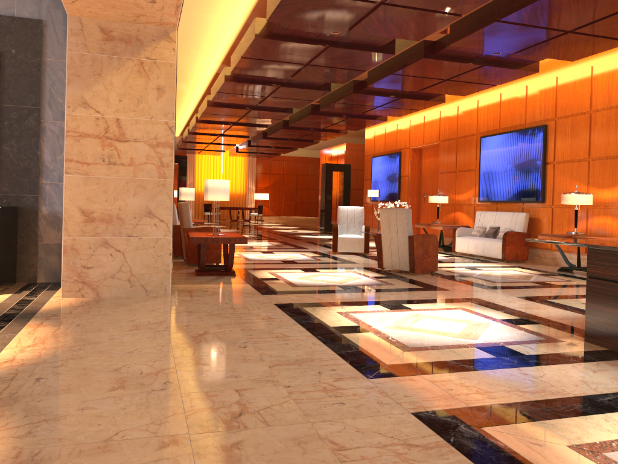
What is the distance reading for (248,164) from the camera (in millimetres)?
30103

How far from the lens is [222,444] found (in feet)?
7.07

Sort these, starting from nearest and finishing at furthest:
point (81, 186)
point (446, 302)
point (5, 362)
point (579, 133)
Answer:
point (5, 362)
point (81, 186)
point (446, 302)
point (579, 133)

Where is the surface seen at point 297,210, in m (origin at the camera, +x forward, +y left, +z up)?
(31.18, 0.69, 0.00)

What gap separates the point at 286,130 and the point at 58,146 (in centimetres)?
1110

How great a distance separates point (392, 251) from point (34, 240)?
473 centimetres

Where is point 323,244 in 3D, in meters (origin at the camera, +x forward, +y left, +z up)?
(13.26, -0.37, -0.84)

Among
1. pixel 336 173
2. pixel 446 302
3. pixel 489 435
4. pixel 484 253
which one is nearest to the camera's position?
pixel 489 435

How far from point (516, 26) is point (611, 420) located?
5455mm

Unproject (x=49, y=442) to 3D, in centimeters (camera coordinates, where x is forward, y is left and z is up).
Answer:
(213, 103, -92)

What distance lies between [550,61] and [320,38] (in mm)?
4860

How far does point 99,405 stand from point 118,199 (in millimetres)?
3126

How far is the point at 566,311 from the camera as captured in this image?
5250 millimetres

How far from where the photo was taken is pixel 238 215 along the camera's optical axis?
2506 centimetres

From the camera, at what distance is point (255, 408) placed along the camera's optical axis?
100 inches

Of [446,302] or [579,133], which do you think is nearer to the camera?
[446,302]

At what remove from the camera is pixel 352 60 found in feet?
27.9

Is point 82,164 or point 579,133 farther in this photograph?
point 579,133

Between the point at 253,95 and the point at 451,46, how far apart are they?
4819 millimetres

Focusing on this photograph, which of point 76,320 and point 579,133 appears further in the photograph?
point 579,133

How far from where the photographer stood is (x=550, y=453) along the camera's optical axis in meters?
2.16

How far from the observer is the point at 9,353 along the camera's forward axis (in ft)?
10.9

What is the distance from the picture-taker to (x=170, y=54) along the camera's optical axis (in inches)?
215
